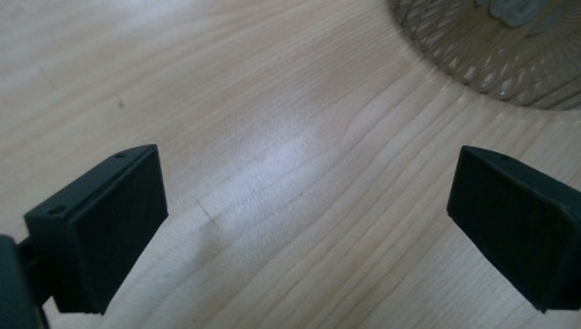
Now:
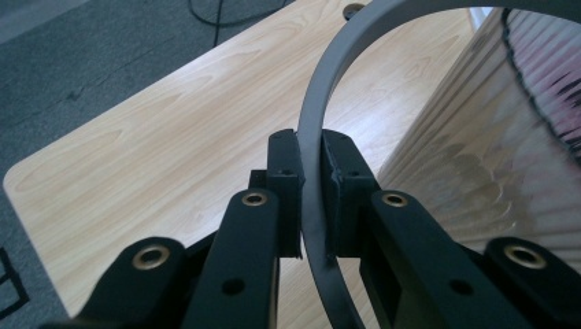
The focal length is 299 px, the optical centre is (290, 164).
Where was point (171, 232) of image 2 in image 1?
out of view
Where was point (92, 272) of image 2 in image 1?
out of view
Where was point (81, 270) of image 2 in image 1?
out of view
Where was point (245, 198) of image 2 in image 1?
on the gripper
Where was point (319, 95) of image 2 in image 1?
moved
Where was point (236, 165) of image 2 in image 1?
out of view
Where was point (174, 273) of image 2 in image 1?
on the gripper
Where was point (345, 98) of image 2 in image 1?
out of view
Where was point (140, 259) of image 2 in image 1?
on the gripper
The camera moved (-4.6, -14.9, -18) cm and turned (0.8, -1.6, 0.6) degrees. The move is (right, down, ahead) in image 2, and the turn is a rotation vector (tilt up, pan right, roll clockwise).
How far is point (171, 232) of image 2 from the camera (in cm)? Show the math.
Match in image 1: out of view, so can't triangulate
Estimated depth ≈ 35.0 cm
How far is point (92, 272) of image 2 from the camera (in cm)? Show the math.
Match in image 1: out of view, so can't triangulate
Estimated depth ≈ 33.2 cm
